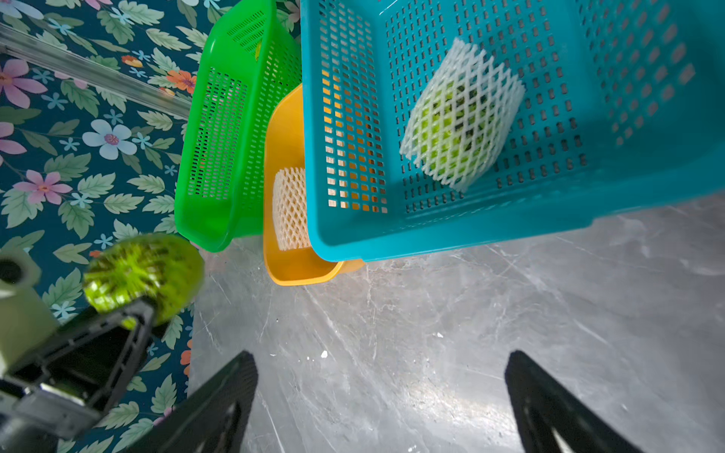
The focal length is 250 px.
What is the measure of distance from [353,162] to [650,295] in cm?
25.7

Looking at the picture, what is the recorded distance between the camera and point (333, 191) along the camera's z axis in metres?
0.253

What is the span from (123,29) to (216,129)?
256mm

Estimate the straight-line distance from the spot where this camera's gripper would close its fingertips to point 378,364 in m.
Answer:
0.229

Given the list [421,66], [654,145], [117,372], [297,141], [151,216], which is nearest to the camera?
[654,145]

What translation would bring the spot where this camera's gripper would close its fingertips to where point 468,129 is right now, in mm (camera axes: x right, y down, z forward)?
(70, -114, 94)

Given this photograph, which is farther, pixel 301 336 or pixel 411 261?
pixel 301 336

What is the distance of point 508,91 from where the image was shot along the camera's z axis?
7.54 inches

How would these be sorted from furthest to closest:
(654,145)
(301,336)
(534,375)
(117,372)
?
1. (301,336)
2. (117,372)
3. (654,145)
4. (534,375)

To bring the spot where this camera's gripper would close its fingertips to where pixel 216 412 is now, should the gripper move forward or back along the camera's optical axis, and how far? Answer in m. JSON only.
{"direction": "back", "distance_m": 0.021}

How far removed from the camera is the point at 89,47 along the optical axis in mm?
547

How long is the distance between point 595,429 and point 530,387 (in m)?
0.019

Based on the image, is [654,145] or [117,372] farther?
[117,372]

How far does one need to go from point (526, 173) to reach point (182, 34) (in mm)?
690

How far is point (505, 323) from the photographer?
0.224m

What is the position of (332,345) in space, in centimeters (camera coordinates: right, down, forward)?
(-5.5, 15.8, 34.5)

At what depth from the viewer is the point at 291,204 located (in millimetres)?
317

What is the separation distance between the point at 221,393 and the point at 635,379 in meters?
0.250

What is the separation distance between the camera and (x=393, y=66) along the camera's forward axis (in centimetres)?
32.7

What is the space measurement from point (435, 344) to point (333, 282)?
0.160m

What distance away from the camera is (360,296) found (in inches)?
12.80

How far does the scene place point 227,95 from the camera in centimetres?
52.8

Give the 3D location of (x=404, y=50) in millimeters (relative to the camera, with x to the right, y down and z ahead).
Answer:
(39, -200, 319)

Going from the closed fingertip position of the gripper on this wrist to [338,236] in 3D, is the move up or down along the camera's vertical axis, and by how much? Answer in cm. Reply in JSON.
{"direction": "up", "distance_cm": 3.7}

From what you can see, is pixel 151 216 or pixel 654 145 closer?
pixel 654 145

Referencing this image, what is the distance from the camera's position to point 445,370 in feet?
0.822

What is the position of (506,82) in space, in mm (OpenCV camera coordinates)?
(100, -97, 192)
